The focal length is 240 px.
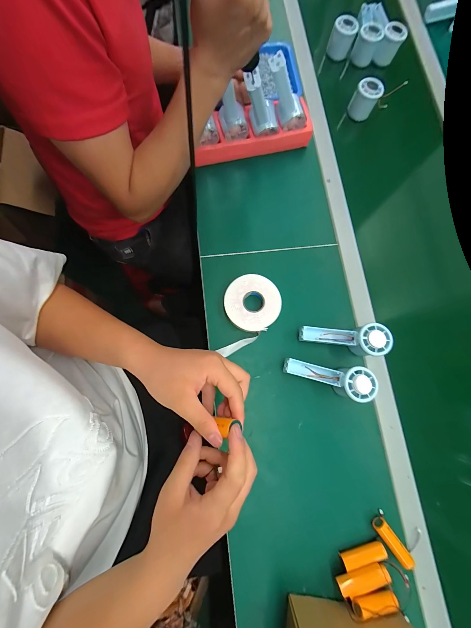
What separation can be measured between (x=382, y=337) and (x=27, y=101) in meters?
0.585

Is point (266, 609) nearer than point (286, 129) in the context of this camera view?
Yes

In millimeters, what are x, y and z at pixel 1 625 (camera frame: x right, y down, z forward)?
(-199, 265, 203)

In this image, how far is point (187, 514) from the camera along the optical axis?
0.239 metres

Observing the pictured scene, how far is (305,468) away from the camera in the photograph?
0.428m

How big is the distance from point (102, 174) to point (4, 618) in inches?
19.82

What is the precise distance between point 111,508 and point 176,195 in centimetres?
67.6

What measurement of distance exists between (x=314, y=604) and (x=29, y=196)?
1.752 metres

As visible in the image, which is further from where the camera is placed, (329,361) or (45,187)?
(45,187)

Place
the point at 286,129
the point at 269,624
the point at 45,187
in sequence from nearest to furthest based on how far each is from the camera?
the point at 269,624 → the point at 286,129 → the point at 45,187

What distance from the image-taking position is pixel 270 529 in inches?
16.15

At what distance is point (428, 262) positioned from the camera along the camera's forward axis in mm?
1062

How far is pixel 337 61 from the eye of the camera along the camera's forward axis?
66.7cm

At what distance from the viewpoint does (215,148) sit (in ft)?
1.673

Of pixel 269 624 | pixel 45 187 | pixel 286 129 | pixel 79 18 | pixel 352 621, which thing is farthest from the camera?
pixel 45 187

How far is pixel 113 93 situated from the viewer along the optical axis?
0.306 m

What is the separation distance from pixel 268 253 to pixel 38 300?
396 mm

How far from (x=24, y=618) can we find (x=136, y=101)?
0.660m

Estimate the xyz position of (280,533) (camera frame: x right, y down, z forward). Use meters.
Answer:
(0.077, 0.375, 0.408)

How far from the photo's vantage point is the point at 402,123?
86.3cm

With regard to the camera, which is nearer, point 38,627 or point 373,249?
point 38,627

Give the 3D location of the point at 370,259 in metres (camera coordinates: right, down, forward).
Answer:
(0.702, -0.284, 1.236)

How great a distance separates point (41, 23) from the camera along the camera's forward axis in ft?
0.749
